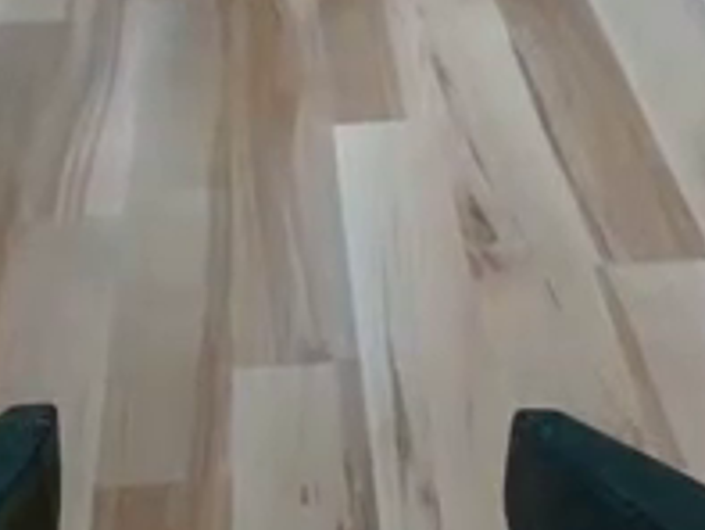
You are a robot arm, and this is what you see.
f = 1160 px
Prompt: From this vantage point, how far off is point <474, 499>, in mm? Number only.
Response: 358

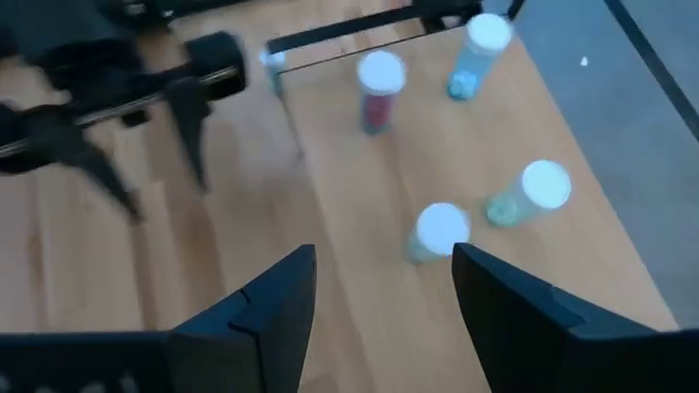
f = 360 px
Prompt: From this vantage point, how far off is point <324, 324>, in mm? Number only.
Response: 358

